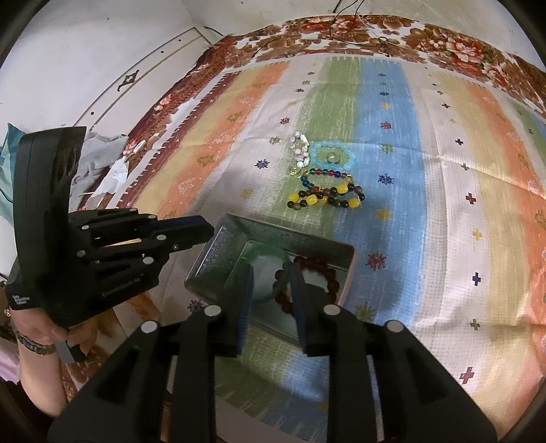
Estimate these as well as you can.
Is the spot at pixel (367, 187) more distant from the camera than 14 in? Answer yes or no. no
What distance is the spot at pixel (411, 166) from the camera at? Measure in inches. The camera sees the spot at pixel (411, 166) at a depth of 9.6 in.
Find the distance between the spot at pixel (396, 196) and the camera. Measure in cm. Looking through the camera, the spot at pixel (396, 196) is about 23.4 cm away.
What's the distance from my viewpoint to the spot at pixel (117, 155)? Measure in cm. The range from the camera to the spot at pixel (117, 155) is 57.1 cm.
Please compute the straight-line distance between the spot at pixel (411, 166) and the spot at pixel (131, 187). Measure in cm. From the spot at pixel (411, 166) to the spot at pixel (131, 187) it is 57.6 cm.
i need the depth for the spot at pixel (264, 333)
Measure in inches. From the lens, the spot at pixel (264, 333) is about 8.1 in away.
